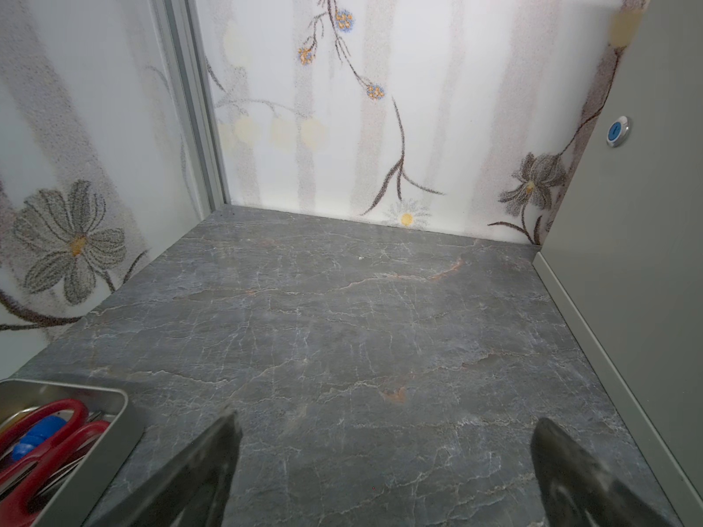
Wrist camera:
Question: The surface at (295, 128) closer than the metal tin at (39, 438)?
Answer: nope

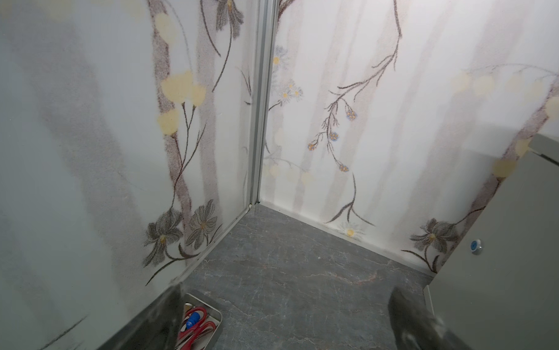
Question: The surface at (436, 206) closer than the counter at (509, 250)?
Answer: nope

